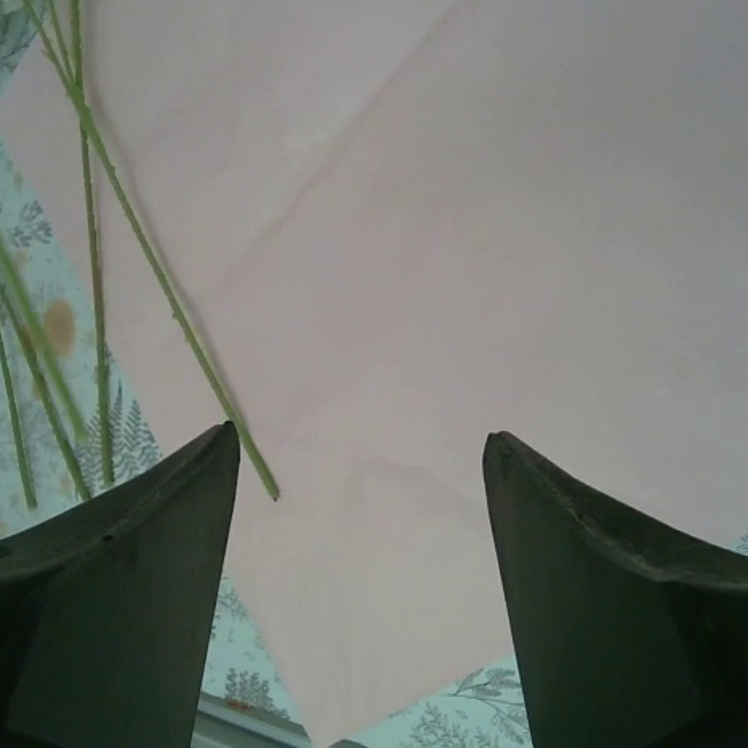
From the camera's view, which way, left or right, would the green stem @ (87, 122) need to slide to meet the gripper? Answer in JSON. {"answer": "right"}
Moving the green stem @ (87, 122) away from the photo's centre by pulling: which side is the puller on, right or left? Answer in JSON. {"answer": "left"}
